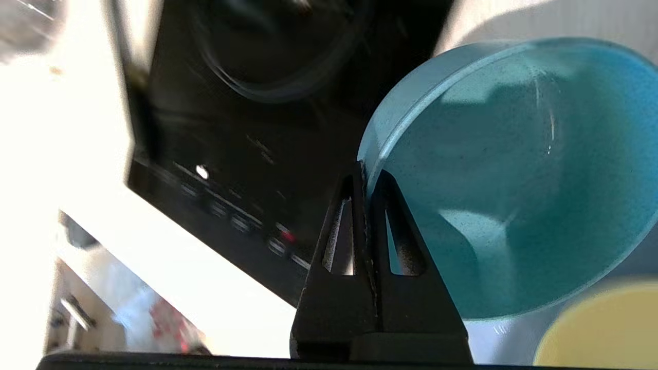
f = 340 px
What depth would a depth sensor at the camera report for point (177,239)? In centimetres, please. Number only. -> 36.4
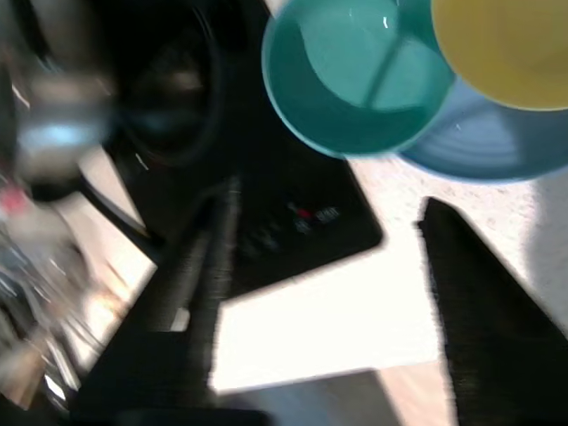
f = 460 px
What depth would a depth sensor at the camera report for point (324,273)? In centimetres, please. Number only. -> 40.4
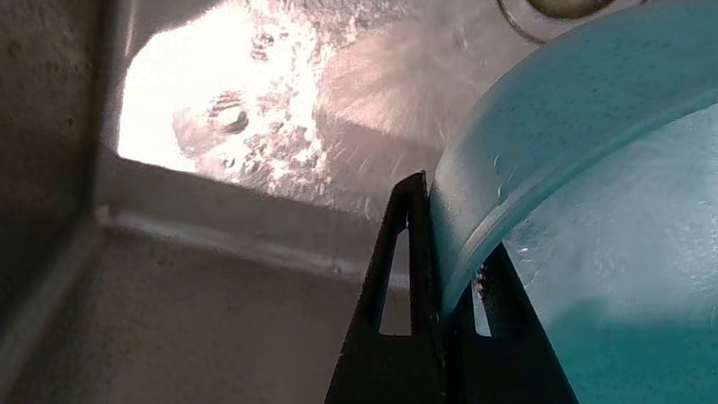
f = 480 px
What depth would a depth sensor at the camera report for point (443,32)? In centimetres, please. Number only. -> 29.1
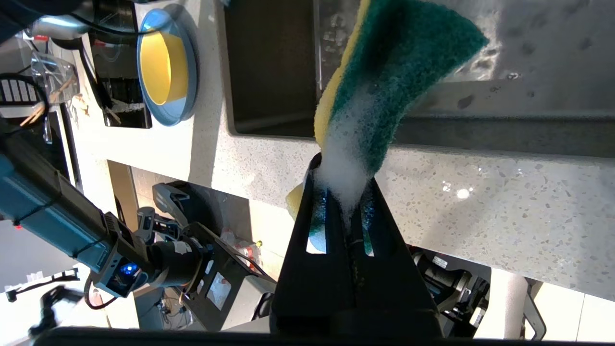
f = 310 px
What depth would a depth sensor at the camera report for point (104,161)? In centimetres, please. Number only. -> 108.1
